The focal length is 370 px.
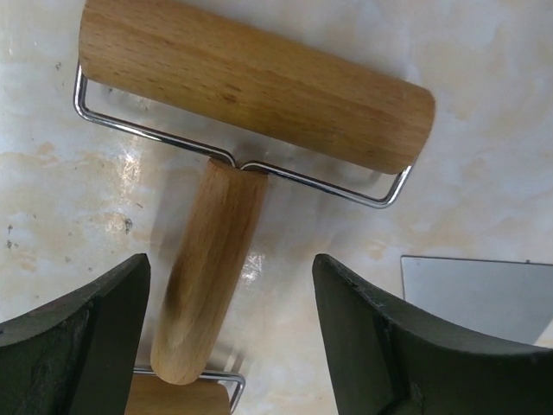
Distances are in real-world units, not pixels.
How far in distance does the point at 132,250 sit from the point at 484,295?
0.157m

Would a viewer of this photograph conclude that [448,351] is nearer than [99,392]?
Yes

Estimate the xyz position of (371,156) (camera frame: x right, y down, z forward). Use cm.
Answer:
(2.9, -1.6, 12.1)

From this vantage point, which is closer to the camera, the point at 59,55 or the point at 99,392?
the point at 99,392

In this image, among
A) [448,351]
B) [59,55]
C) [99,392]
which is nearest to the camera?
[448,351]

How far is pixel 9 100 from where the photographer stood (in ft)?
0.416

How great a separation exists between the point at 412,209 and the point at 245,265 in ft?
0.238

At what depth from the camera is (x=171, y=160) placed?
0.462 feet

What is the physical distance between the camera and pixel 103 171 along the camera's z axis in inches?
5.50

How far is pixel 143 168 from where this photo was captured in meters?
0.141

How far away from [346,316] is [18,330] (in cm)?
8.0

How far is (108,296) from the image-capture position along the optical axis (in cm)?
9.6

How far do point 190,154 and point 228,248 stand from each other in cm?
4.0

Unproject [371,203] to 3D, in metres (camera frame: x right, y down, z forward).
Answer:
(0.038, -0.002, 0.154)

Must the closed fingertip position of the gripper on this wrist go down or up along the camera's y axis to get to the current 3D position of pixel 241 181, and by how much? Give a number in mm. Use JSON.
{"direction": "up", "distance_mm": 30}

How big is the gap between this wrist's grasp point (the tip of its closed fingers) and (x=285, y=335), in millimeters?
52

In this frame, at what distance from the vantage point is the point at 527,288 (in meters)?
0.177

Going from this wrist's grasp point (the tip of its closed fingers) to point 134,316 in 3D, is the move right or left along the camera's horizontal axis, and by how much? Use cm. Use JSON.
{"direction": "left", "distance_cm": 2.9}

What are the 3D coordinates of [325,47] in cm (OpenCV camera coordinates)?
(1.7, -5.5, 13.2)

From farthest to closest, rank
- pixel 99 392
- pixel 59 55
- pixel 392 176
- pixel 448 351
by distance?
pixel 392 176
pixel 59 55
pixel 99 392
pixel 448 351

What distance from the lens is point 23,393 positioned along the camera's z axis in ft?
0.187

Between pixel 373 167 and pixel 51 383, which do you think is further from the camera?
pixel 373 167

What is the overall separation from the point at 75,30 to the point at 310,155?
94mm

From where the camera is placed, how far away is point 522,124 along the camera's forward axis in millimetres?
149

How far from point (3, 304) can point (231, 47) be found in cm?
15.2

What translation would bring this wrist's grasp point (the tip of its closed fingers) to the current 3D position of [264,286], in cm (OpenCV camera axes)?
(1.3, 1.3, 1.7)

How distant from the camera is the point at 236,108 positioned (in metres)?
0.111
